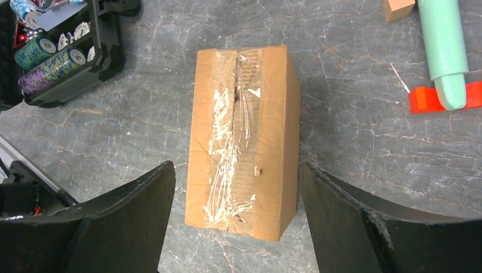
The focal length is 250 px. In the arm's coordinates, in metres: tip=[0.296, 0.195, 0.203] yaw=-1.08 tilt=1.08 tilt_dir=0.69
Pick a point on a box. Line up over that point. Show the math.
Box: pixel (245, 127)
Spot straight below the gripper: (265, 168)
Gap right in the image: about -0.019 m
Gap up in the image: about 0.037 m
Image right, in the arm's axes = (cos(yaw), sin(yaw)) = (cos(-1.08), sin(-1.08)) = (0.471, -0.882)
Image up, in the arm's axes = (-sin(yaw), cos(yaw)) = (0.882, 0.471)
Move = gap right * image right + gap up * image up = -0.019 * (0.471, -0.882) + 0.037 * (0.882, 0.471) = (0.024, 0.034) m
Target = tip + move = (0.296, 0.195) + (0.024, 0.034) = (0.320, 0.229) m
Length of the move = sqrt(0.024^2 + 0.034^2) = 0.042 m
Already lined up (within 0.02 m)? 0.042 >= 0.02, so no
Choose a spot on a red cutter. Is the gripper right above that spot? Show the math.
Red cutter: pixel (424, 100)
Spot straight below the gripper: (265, 168)
Gap right in the image: about 0.155 m
Gap up in the image: about 0.074 m
Image right, in the arm's axes = (cos(yaw), sin(yaw)) = (cos(-1.08), sin(-1.08)) = (0.471, -0.882)
Image up, in the arm's axes = (-sin(yaw), cos(yaw)) = (0.882, 0.471)
Move = gap right * image right + gap up * image up = 0.155 * (0.471, -0.882) + 0.074 * (0.882, 0.471) = (0.138, -0.102) m
Target = tip + move = (0.296, 0.195) + (0.138, -0.102) = (0.434, 0.093) m
Length of the move = sqrt(0.138^2 + (-0.102)^2) = 0.172 m
Lined up (within 0.02 m)? 0.172 >= 0.02, so no
